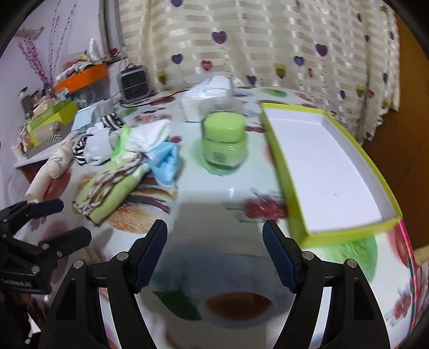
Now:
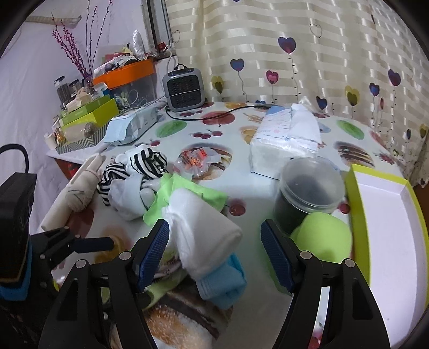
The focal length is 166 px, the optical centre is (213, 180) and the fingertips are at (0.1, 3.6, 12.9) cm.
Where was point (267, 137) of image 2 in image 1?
[191, 93]
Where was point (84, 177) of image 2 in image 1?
[62, 149]
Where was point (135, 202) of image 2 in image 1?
[105, 145]
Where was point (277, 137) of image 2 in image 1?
[197, 91]
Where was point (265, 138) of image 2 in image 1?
[190, 94]
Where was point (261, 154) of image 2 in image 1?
[188, 105]
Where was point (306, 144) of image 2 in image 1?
[218, 91]
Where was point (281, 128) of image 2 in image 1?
[201, 87]
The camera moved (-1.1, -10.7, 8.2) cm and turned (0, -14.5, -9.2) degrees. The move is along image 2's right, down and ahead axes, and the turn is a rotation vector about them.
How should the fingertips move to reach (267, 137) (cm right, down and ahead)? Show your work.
Same point in image 1: (191, 93)
Lens distortion: too large to triangulate
Estimated depth ≈ 19.0 cm
Right of the camera ≈ 6.6 cm
Down from the camera ≈ -5.2 cm
From the fingertips = (right, down, depth) - fingertips = (6.6, -5.2, 19.0) - (0.1, 3.6, 12.9) = (6.5, -8.8, 6.1) cm
Between the fingers? no
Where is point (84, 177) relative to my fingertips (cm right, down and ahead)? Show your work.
Same point in image 1: (62, 149)
Lens distortion: too large to triangulate
Estimated depth ≈ 22.6 cm
Right of the camera ≈ -22.7 cm
Down from the camera ≈ -0.4 cm
From the fingertips = (right, down, depth) - fingertips = (-22.7, -0.4, 22.6) - (0.1, 3.6, 12.9) = (-22.8, -4.0, 9.7) cm
Between the fingers? no
